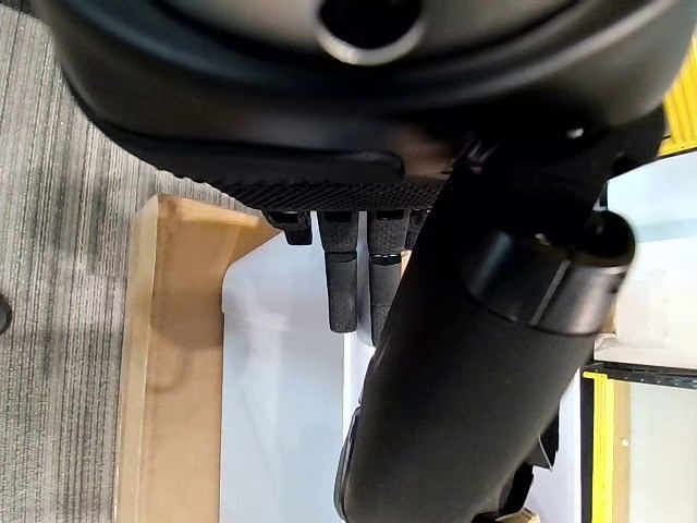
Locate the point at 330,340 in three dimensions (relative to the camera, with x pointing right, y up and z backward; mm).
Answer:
(-22, -42, -216)

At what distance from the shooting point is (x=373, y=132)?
57 mm

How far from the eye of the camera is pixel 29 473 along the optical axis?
43.8cm

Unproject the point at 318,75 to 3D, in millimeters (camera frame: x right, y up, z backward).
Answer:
(-7, 30, -50)

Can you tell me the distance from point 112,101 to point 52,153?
583 mm

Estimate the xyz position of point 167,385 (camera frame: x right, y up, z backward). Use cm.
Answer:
(-22.8, -12.5, -38.5)

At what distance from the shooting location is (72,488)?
0.467 m

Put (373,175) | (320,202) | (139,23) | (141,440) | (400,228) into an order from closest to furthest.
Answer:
(139,23)
(373,175)
(320,202)
(400,228)
(141,440)

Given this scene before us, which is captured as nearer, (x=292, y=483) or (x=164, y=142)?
(x=164, y=142)

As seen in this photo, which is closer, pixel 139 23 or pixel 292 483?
pixel 139 23

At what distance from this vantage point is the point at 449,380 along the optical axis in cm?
6.6

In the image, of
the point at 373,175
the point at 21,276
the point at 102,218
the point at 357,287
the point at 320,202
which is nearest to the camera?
the point at 373,175

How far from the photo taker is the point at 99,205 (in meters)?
0.494

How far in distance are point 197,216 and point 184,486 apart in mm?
323

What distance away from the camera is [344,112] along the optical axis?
0.177 feet

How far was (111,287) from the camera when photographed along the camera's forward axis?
502 millimetres

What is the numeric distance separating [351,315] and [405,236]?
60mm

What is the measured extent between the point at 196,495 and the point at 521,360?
1.554 feet

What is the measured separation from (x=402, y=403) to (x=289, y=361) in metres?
0.211

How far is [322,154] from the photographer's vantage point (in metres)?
0.063

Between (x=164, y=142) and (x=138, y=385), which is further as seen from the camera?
(x=138, y=385)

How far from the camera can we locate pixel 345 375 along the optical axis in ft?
0.650

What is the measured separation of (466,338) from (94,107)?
0.253 feet
